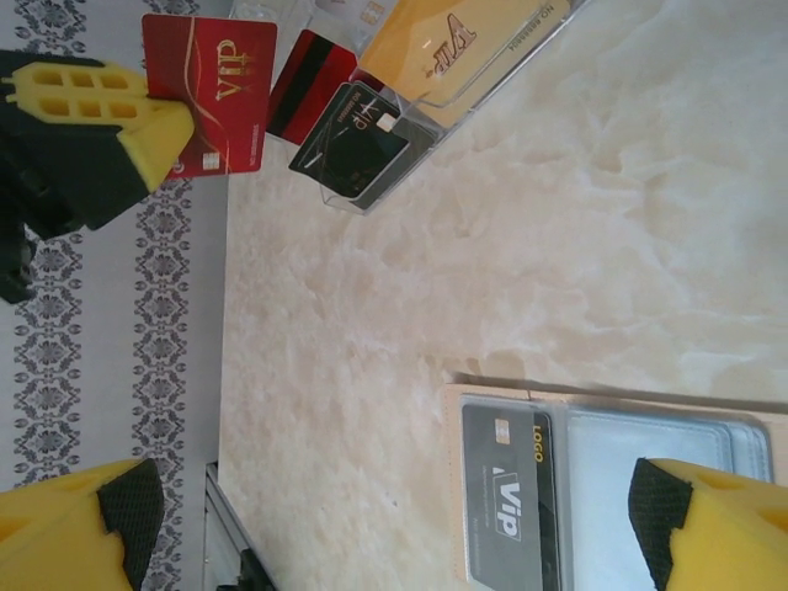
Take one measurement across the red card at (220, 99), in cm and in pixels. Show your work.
Real size ≈ 5.2 cm
Opposite edges: (149, 96), (268, 102)
Size in the image = sqrt((268 - 149)^2 + (102 - 96)^2) = 119 px
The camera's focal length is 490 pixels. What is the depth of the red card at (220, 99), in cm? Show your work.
Distance from the camera = focal length * real size / size in the image = 490 * 5.2 / 119 = 21.4 cm
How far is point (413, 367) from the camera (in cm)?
29.6
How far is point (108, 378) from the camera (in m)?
0.656
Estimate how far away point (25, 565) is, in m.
0.061
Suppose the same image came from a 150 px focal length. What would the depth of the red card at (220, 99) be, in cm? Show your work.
Distance from the camera = focal length * real size / size in the image = 150 * 5.2 / 119 = 6.6 cm
